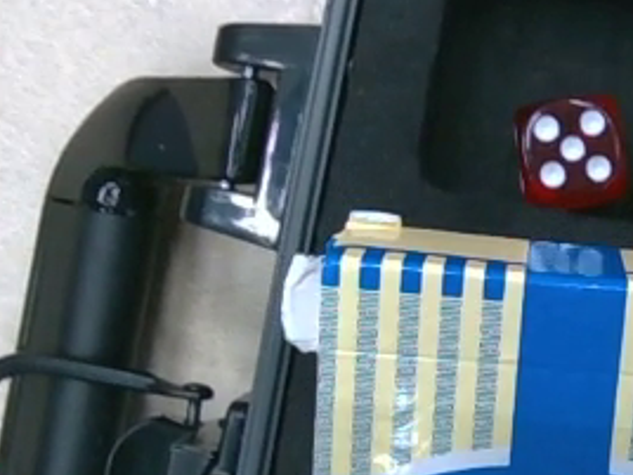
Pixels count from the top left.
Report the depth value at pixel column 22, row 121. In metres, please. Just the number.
0.232
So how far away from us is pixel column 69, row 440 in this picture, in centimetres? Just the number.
20.3
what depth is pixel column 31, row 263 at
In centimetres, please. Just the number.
21.7
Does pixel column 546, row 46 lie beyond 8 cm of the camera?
Yes.
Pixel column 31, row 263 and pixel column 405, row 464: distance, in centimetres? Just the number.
10.8
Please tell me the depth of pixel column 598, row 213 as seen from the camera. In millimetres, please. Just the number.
165
